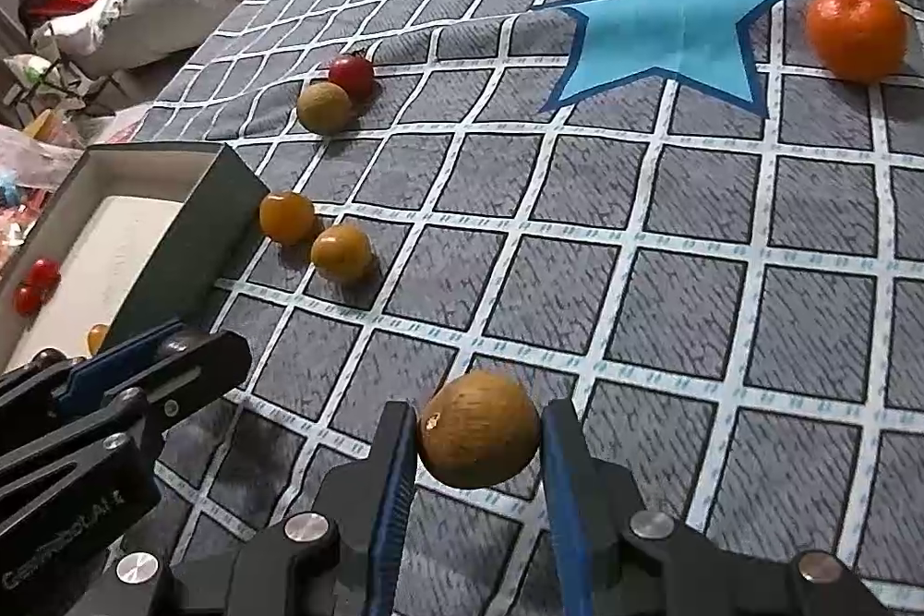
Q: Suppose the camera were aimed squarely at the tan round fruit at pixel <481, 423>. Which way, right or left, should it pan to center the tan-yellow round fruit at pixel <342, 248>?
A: Left.
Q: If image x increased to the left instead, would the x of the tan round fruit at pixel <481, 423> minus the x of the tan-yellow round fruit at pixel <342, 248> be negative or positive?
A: Negative.
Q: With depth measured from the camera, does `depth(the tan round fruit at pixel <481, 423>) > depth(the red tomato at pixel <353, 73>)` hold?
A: No.
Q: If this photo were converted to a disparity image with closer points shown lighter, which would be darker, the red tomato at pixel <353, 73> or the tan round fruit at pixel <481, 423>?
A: The red tomato.
